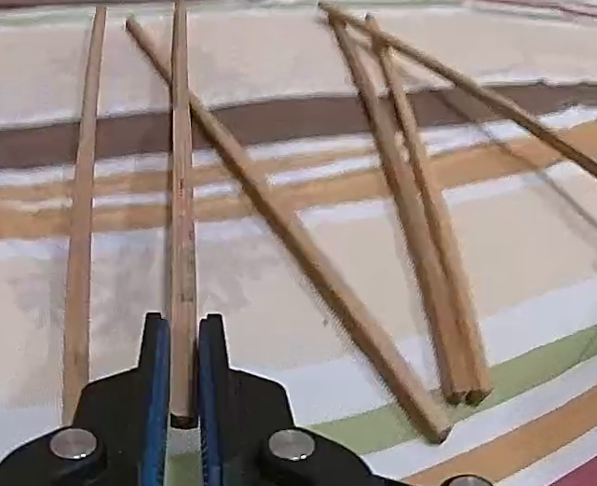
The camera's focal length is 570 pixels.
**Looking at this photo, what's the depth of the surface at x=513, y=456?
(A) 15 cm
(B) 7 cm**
A

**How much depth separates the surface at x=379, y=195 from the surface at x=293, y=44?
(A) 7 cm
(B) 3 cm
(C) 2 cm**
A

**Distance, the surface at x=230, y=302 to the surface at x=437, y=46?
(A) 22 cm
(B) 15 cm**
A

